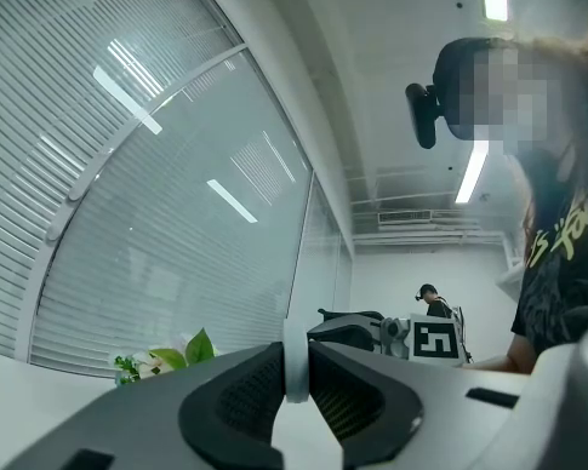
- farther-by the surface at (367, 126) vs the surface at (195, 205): 1.52 metres
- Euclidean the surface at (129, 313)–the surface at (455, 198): 3.13 metres
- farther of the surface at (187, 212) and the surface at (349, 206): The surface at (349, 206)
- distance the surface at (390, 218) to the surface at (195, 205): 3.00 metres
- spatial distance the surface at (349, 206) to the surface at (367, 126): 1.34 metres
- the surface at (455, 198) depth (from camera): 1.98 metres
